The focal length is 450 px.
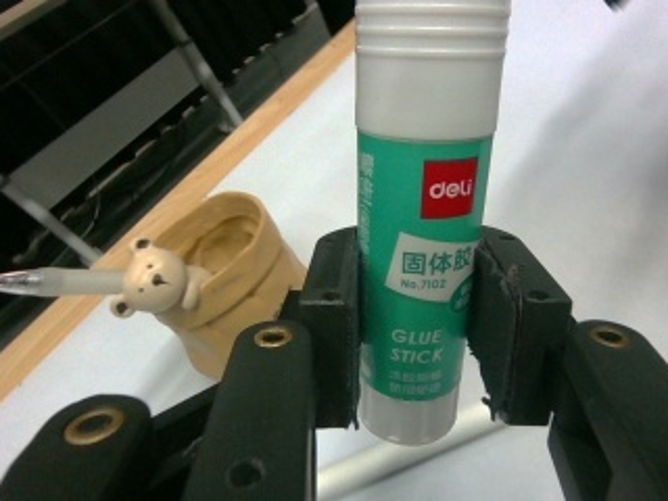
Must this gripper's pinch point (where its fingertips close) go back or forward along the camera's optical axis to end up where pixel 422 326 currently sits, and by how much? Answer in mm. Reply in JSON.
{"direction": "back", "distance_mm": 21}

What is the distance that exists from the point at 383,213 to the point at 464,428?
0.469 ft

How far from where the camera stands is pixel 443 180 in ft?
0.263

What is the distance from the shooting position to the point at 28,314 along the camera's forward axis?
162.9cm

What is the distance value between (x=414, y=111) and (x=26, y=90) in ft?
5.840

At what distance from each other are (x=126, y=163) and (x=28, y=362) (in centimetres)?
184.1

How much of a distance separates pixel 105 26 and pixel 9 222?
810mm

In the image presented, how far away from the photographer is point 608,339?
0.210ft

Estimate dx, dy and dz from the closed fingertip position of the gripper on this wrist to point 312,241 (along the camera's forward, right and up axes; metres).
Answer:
(0.212, -0.034, 0.014)

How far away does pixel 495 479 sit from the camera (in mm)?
179

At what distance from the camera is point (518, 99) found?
1.096 feet

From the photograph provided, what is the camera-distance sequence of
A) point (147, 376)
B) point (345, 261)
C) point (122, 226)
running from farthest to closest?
point (122, 226), point (147, 376), point (345, 261)

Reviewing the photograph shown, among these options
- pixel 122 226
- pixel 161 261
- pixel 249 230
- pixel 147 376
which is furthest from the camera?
pixel 122 226

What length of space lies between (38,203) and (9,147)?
198 mm

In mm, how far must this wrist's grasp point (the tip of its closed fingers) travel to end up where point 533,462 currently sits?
120

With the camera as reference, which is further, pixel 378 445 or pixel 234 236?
pixel 234 236

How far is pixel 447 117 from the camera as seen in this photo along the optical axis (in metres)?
0.077

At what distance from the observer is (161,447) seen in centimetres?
6.5

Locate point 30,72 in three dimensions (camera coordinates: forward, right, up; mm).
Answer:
(1483, -939, 555)

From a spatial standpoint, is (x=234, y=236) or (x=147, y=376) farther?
(x=147, y=376)

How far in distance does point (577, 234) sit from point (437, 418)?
7.08 inches

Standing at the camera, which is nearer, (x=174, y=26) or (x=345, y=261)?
(x=345, y=261)

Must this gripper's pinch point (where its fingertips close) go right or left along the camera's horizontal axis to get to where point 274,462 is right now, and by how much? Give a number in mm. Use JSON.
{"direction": "left", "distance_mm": 25}

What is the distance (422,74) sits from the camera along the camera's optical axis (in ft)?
0.246

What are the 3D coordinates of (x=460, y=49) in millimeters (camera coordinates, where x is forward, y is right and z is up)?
(73, 21, 33)

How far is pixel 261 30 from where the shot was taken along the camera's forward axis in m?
2.337

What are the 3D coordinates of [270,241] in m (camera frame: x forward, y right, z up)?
(0.229, -0.031, 0.005)
